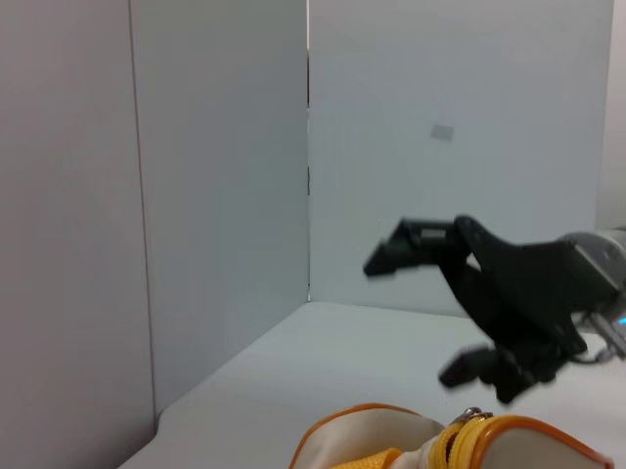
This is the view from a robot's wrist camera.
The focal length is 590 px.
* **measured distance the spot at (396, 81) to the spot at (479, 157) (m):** 0.154
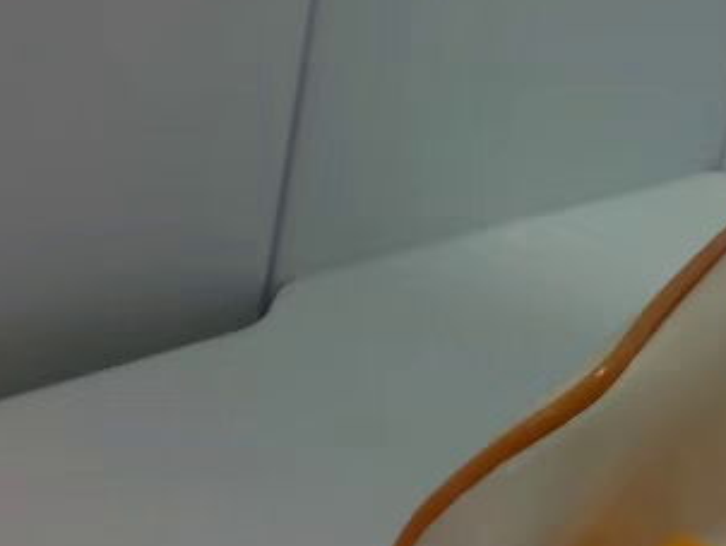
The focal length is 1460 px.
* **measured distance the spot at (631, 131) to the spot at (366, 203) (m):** 0.219
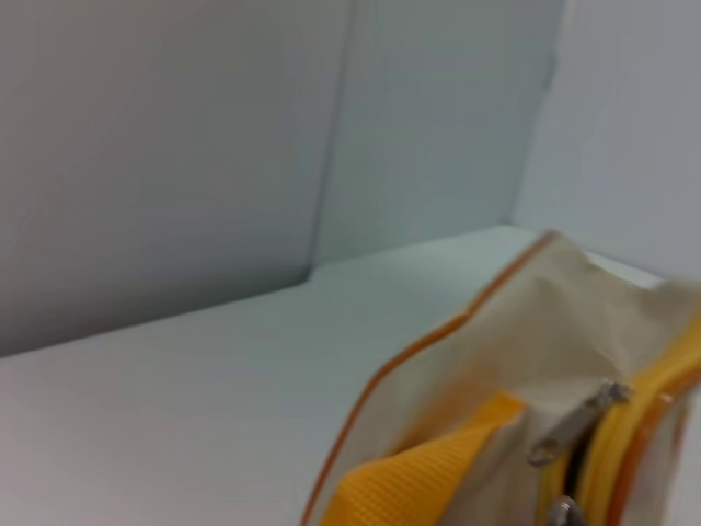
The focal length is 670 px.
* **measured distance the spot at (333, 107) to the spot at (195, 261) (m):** 0.159
